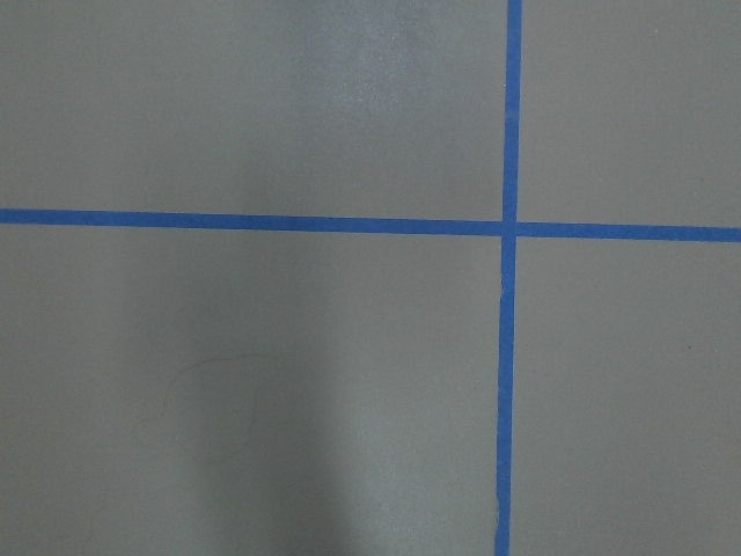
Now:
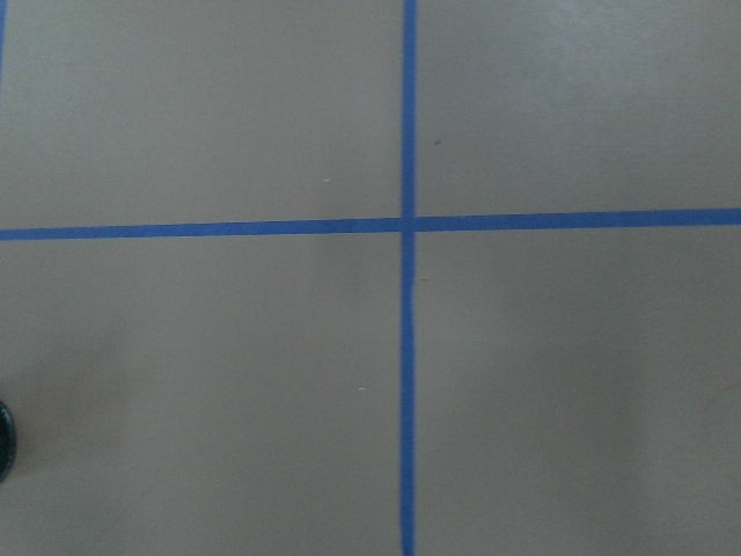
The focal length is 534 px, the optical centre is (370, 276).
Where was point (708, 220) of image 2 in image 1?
[273, 222]
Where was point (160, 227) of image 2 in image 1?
out of view
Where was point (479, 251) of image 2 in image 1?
[72, 244]
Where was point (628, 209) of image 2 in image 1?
[207, 209]
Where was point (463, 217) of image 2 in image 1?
[56, 209]
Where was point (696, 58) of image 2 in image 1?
[272, 72]
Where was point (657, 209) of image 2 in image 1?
[232, 210]
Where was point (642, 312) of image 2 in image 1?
[216, 303]
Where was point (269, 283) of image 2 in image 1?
out of view
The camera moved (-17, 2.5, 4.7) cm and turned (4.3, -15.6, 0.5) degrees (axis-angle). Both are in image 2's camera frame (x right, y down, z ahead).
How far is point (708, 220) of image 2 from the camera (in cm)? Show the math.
Match in image 1: (273, 222)
Lens distortion: small
Corrected for the turn = (273, 222) rotated by (-4.3, 15.6, -0.5) degrees = (419, 263)
Disparity in x = 419 - 708 = -289 px
Pixels from centre = 419 - 370 = 49 px
Depth = (focal length * move right - pixels from centre * move ahead) / disparity = (534 * (-17) - 49 * 4.7) / (-289) = (-9078 - 230.3) / (-289) = -9308.3 / (-289) = 32.2 cm
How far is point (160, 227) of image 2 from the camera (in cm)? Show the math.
Match in image 1: out of view, so can't triangulate
Depth ≈ 42.0 cm
